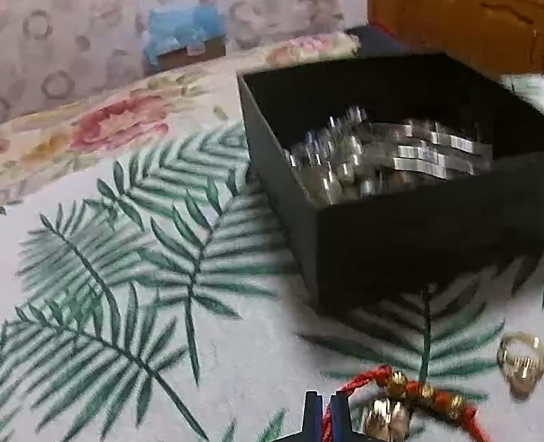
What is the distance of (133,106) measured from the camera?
111.5 centimetres

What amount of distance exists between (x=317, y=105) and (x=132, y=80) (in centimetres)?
191.4

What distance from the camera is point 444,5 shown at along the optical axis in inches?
60.93

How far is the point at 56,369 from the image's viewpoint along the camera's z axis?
6.21 inches

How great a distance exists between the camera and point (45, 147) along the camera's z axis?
102.0 centimetres

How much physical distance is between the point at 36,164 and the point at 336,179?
1.001 meters

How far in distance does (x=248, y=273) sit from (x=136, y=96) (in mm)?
1124

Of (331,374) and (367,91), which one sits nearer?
(331,374)

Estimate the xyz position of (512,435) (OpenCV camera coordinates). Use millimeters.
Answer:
(80, 69, 111)

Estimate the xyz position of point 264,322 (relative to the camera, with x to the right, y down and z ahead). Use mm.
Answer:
(-3, 40, 163)

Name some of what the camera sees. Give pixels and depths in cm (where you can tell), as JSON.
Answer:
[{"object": "blue package", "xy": [184, 27], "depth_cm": 179.2}, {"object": "red cord bracelet", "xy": [438, 403]}, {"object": "floral bedspread", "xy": [100, 120], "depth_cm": 108.4}]

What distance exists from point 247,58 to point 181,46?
640mm

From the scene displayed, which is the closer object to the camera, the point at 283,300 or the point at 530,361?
the point at 530,361

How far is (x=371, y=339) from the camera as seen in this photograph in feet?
0.493

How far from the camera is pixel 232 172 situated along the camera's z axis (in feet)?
0.810

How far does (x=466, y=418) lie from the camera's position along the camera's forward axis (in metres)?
0.118

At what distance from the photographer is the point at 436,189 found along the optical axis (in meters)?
0.130

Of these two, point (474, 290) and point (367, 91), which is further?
point (367, 91)
